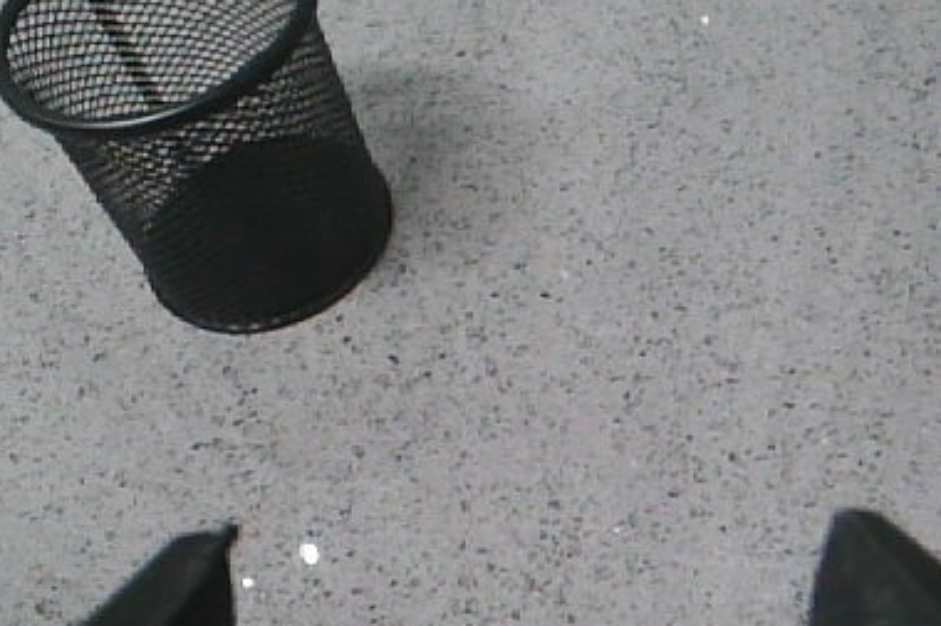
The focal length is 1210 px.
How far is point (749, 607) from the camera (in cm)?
30.0
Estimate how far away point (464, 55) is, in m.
0.435
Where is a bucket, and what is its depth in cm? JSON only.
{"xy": [199, 122], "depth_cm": 30.3}
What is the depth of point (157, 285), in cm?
37.5
